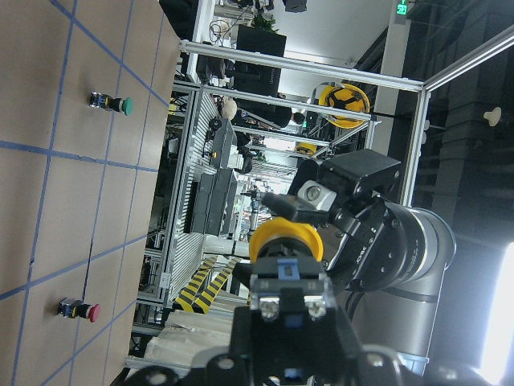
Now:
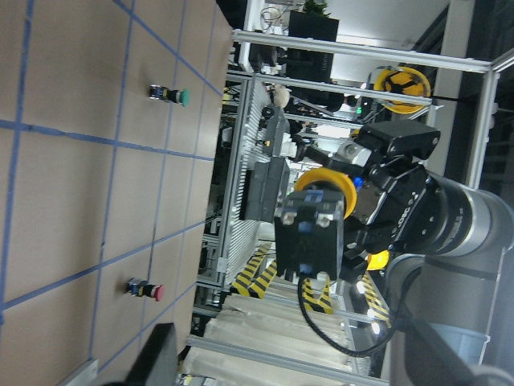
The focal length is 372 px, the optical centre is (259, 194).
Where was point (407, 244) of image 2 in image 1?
moved
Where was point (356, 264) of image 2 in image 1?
moved
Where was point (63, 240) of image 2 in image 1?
out of view
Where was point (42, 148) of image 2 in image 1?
out of view
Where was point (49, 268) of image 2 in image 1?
out of view
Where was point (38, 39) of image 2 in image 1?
out of view
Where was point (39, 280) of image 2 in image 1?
out of view
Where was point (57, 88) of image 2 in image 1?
out of view
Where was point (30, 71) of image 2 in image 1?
out of view
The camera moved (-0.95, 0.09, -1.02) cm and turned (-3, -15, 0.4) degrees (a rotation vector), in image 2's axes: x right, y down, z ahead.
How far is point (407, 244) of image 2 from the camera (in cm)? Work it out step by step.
Same point in image 1: it moved, so can't triangulate
Depth ≈ 33.8 cm
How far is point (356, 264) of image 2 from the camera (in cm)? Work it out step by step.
Same point in image 1: it moved, so can't triangulate
Depth ≈ 32.1 cm
